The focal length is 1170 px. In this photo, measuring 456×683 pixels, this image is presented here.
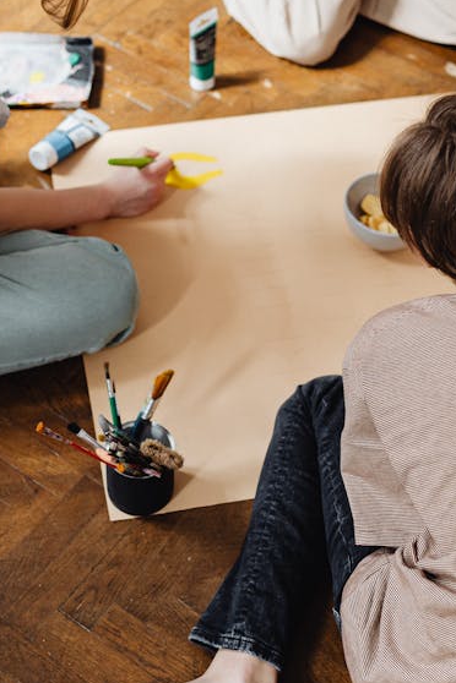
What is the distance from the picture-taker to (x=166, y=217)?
5.49 ft

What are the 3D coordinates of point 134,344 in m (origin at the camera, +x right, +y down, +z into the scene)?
(-0.12, 0.00, 1.53)

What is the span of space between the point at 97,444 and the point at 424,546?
404 millimetres

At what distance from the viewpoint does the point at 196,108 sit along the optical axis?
5.98 ft

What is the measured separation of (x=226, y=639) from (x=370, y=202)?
0.65 meters

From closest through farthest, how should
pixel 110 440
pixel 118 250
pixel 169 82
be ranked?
pixel 110 440 → pixel 118 250 → pixel 169 82

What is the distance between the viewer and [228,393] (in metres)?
1.48

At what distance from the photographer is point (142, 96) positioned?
1836mm

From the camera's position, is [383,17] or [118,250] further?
[383,17]

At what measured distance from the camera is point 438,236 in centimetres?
106

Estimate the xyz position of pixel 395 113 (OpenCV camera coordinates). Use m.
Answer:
(0.26, -0.36, 1.82)

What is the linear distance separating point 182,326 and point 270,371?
14cm

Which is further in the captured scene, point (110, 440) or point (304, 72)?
point (304, 72)

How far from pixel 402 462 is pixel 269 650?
35 centimetres

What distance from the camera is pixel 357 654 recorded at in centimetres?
110

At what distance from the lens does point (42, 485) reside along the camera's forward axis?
1.42 m

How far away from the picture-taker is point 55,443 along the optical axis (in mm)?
1454

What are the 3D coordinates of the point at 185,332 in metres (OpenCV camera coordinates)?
(-0.06, -0.01, 1.54)

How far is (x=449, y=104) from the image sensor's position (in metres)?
1.07

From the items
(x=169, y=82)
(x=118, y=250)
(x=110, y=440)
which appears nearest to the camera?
(x=110, y=440)

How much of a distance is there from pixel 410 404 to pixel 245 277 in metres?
0.66

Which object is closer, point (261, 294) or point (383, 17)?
point (261, 294)

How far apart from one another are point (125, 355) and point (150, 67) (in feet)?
1.93
